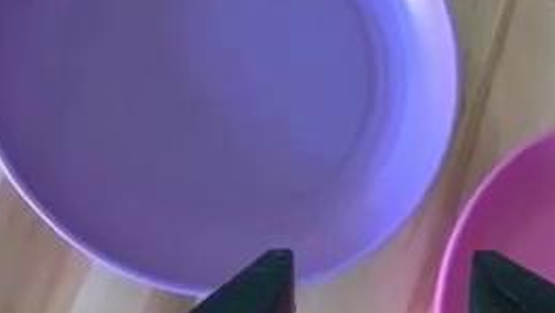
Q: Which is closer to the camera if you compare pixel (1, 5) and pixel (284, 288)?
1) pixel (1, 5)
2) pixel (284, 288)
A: 2)
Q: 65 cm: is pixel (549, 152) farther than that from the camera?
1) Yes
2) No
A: 2)
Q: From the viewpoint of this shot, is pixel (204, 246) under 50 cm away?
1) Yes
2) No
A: 1)
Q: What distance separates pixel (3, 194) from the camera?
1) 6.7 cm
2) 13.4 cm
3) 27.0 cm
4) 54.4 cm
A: 3)
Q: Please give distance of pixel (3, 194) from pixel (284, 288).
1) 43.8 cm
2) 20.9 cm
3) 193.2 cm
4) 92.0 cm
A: 2)
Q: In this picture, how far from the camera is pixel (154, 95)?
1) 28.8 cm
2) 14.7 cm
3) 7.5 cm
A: 1)
